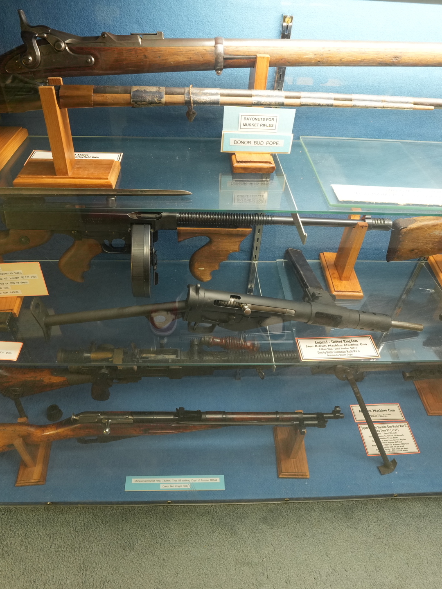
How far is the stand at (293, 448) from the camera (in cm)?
108.3
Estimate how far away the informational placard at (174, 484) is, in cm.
103.3
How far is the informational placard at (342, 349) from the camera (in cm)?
76.8
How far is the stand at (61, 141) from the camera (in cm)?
54.7
